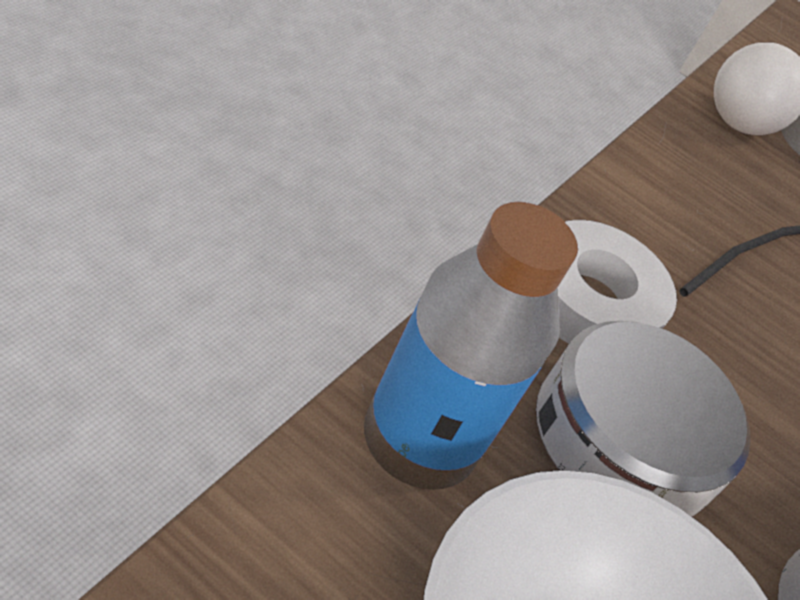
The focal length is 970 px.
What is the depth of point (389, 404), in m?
0.360
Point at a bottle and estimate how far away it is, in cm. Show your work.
Position in the image: (471, 348)
Edges: (412, 314), (535, 375)
Size in pixels = sqrt((535 - 412)^2 + (375 - 314)^2) = 137 px
Physical size: about 4.7 cm
Distance = focal length * physical size / size in pixels = 970 * 4.7 / 137 = 33.3 cm
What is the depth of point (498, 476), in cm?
39.1
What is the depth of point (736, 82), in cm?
59.3
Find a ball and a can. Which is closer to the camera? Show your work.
Ball: pixel (759, 89), depth: about 58.5 cm
Can: pixel (644, 413), depth: about 38.9 cm
Compare the depths: 38.9 < 58.5
Answer: can
